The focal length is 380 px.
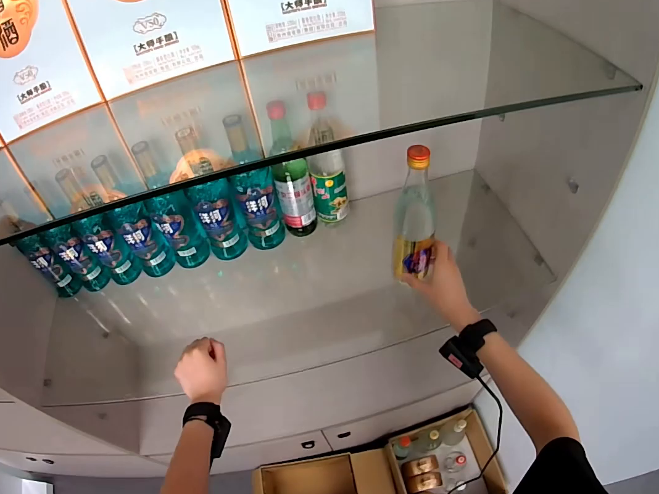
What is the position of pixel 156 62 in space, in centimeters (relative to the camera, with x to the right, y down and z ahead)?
(-19.8, -20.9, 36.5)

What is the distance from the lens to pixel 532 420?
382mm

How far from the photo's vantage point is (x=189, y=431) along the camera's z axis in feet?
1.442

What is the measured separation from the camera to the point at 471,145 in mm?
832

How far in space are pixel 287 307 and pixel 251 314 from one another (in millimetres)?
90

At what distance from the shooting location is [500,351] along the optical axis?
44.0 cm

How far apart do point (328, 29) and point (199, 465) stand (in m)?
0.547

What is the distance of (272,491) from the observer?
1253mm

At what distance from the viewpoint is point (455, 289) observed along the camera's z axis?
1.751 ft

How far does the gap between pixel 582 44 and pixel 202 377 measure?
2.428ft

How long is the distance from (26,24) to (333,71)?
0.388 meters

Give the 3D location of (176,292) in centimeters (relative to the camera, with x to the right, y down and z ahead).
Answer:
(-33.3, 10.4, 78.6)

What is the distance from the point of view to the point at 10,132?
356 millimetres

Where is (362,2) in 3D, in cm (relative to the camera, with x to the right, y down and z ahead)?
(4.3, -28.4, 37.7)

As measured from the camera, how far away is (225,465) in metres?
1.214

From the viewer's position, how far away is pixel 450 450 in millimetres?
1229
